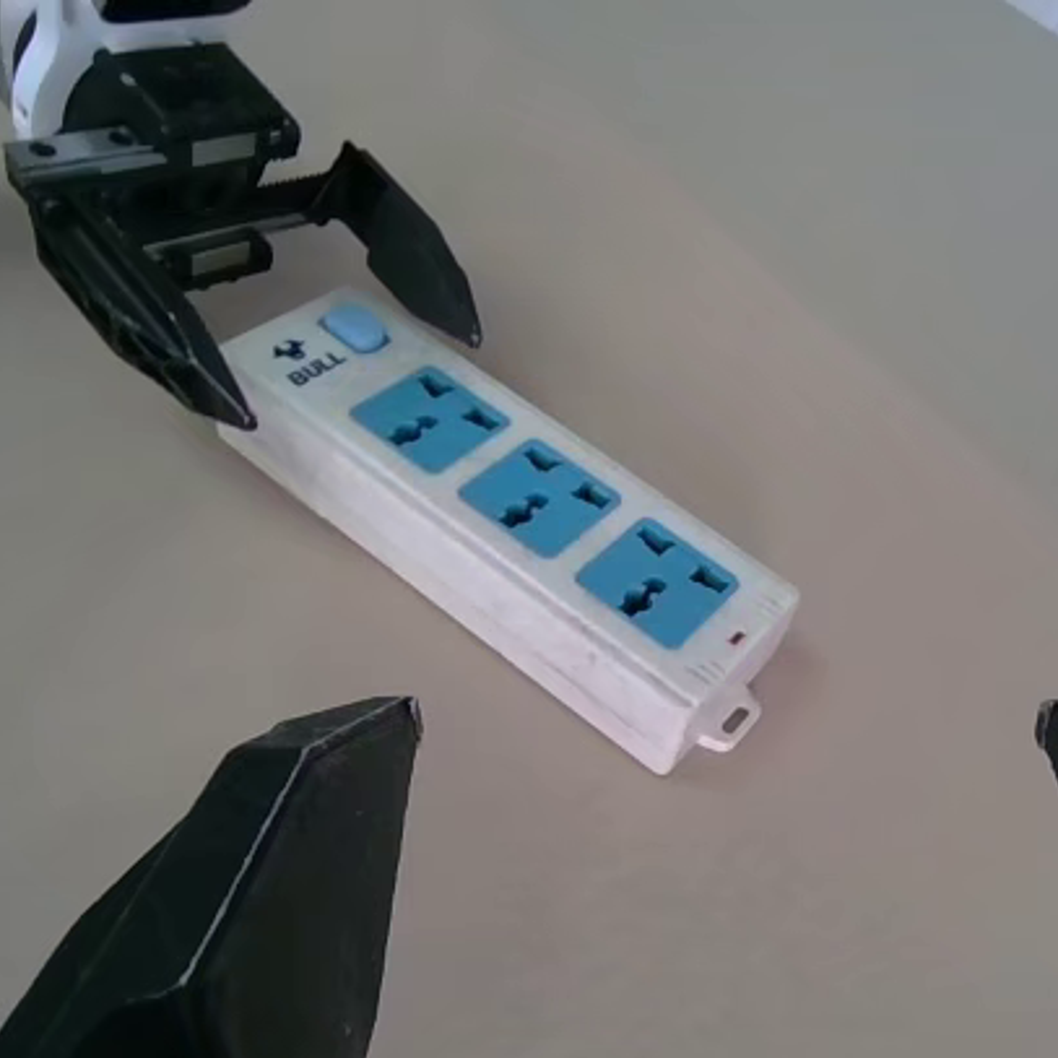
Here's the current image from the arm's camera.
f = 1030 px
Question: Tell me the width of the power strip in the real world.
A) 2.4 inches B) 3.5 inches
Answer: A) 2.4 inches

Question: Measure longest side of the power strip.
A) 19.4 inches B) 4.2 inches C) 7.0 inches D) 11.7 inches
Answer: C) 7.0 inches

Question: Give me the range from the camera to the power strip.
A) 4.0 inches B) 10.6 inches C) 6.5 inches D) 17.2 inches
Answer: B) 10.6 inches

